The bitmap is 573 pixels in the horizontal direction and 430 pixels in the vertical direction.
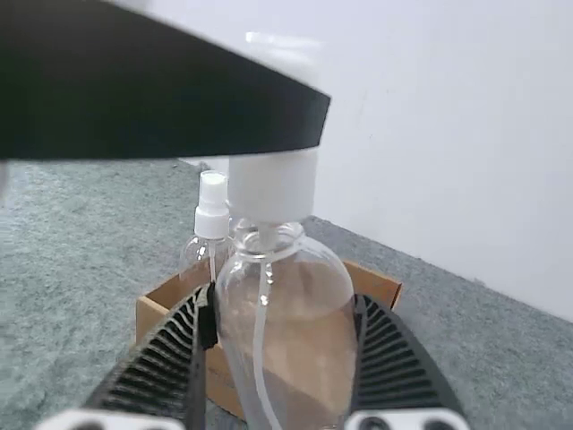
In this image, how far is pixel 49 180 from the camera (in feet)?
1.733

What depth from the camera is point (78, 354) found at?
29.7 cm

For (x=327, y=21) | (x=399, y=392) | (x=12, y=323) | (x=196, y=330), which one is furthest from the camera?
(x=327, y=21)

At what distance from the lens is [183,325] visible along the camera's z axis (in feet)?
0.346

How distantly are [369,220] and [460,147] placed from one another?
14.2cm

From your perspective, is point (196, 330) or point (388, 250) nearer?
point (196, 330)

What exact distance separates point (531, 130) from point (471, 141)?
55 millimetres

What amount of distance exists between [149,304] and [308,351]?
19.9 centimetres

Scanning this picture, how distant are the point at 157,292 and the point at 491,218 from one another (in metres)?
0.350

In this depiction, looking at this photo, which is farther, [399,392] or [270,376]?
[270,376]

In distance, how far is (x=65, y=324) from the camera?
0.319 metres

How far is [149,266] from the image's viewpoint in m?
0.401

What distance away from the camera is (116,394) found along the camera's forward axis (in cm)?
7.9

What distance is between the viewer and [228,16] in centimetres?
53.0

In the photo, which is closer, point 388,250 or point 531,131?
point 531,131

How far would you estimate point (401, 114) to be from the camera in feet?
1.495

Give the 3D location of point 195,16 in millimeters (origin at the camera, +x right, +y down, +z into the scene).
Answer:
(-137, -274, 557)

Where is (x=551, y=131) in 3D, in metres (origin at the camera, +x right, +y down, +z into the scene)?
(0.247, -0.081, 0.390)

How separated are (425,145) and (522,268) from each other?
6.67 inches

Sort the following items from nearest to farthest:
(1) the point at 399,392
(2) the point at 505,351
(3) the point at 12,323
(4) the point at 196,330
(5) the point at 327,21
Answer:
(1) the point at 399,392, (4) the point at 196,330, (3) the point at 12,323, (2) the point at 505,351, (5) the point at 327,21

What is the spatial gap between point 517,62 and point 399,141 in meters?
0.136

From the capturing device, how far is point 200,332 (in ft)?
0.355

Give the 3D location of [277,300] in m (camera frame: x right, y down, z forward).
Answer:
(-0.005, 0.022, 0.106)
